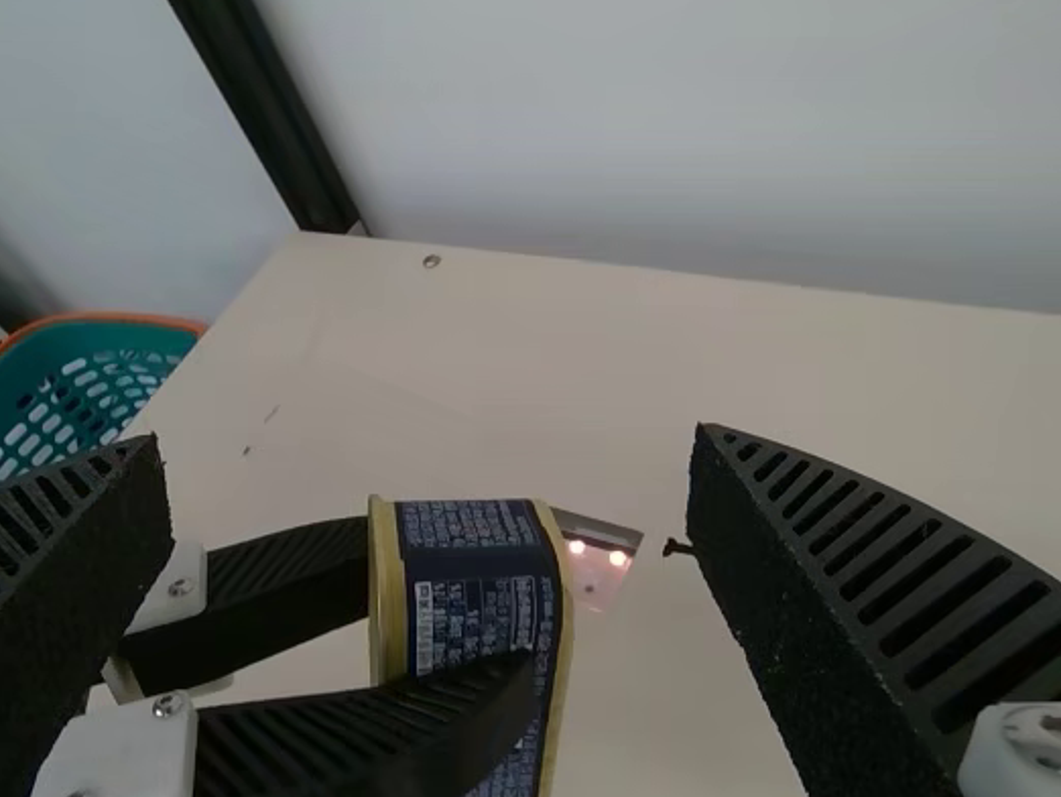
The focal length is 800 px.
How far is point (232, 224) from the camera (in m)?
0.838
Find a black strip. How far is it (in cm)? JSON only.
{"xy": [216, 9], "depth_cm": 58.8}
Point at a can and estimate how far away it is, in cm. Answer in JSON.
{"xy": [468, 572], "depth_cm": 19.6}
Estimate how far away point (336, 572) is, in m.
0.260
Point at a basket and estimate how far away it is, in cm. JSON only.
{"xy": [72, 379], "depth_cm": 87.9}
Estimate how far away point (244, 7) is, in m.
0.595
